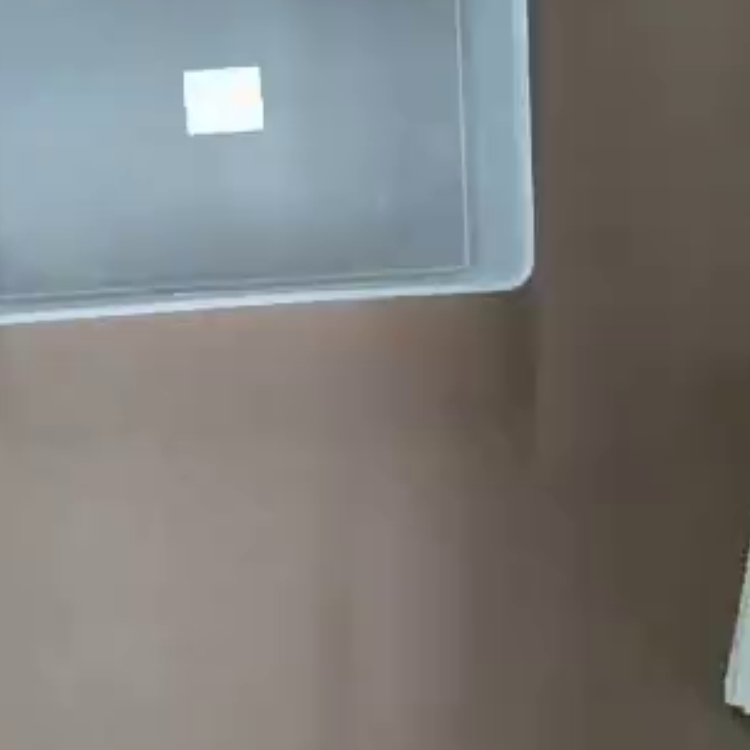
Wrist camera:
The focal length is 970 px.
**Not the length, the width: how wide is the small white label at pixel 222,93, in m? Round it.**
about 0.05m

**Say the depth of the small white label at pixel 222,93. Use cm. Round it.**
about 57cm

